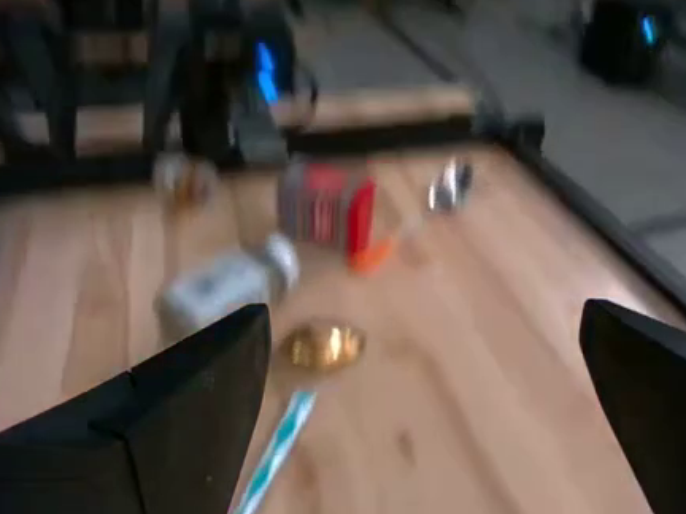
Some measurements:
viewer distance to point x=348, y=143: 64 cm
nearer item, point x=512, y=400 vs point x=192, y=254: point x=512, y=400
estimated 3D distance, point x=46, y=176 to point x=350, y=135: 33 cm
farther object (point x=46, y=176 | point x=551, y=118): point x=551, y=118
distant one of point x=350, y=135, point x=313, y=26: point x=313, y=26
